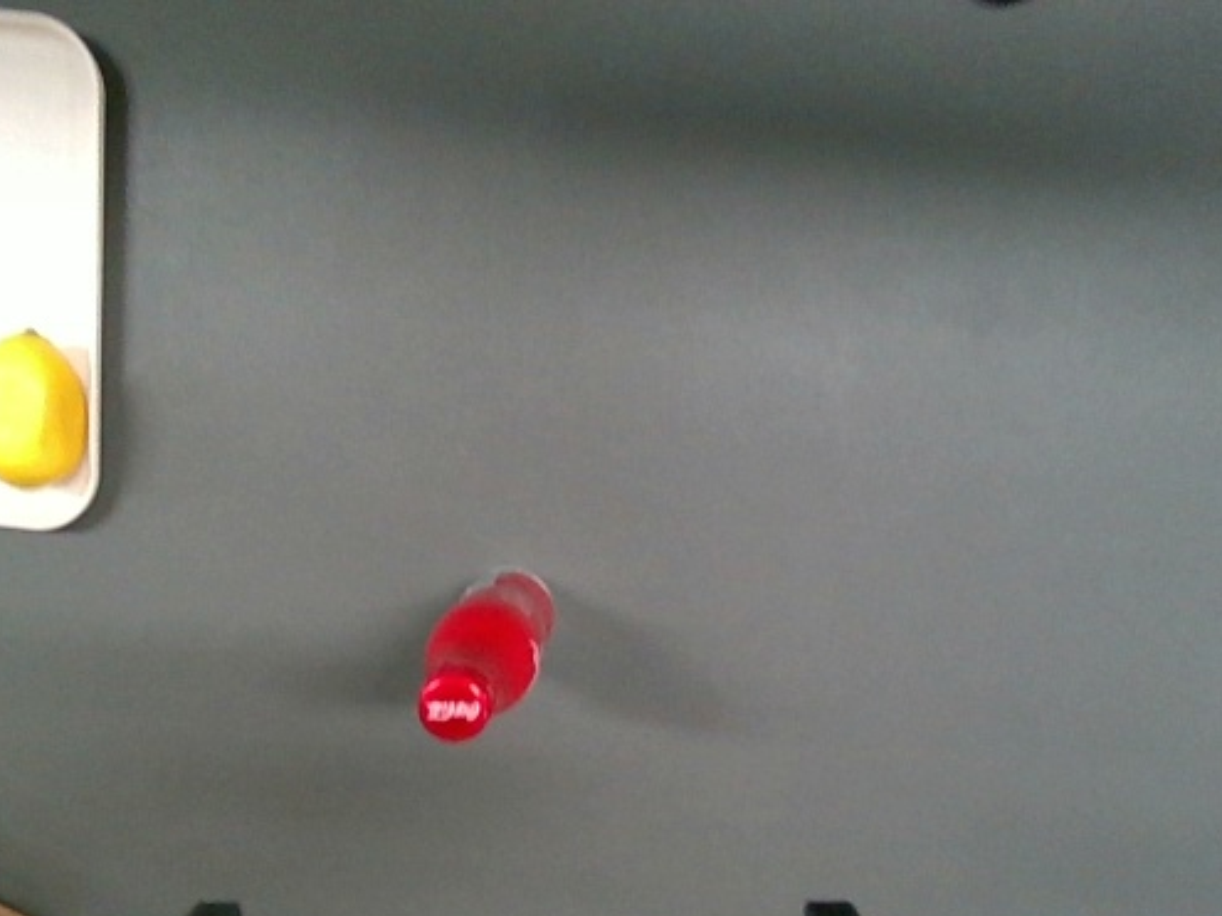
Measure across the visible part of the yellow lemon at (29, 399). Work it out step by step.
Physical span ≈ 8.1 cm
Edge pixels: (29, 332), (29, 485)
Apparent span = 485 - 332 = 153 px
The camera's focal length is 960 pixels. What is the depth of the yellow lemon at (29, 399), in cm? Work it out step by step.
Distance = focal length * physical span / apparent span = 960 * 8.1 / 153 = 50.8 cm
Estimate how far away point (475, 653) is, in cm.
39.5
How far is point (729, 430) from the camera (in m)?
0.528
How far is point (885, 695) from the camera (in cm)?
55.2
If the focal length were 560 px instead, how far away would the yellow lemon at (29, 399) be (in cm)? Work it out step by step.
Distance = focal length * physical span / apparent span = 560 * 8.1 / 153 = 29.6 cm
